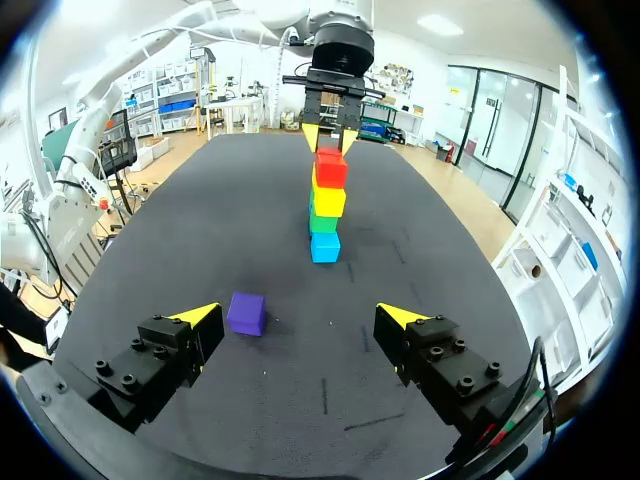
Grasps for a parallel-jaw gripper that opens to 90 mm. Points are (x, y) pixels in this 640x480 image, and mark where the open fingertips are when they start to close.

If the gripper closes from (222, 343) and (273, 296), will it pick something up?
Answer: Yes

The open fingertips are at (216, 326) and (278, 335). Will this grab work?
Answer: Yes

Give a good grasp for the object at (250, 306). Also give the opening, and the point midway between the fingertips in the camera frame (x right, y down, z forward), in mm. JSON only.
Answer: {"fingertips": [[224, 314], [275, 324]], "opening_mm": 53, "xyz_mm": [-56, 86, 191]}

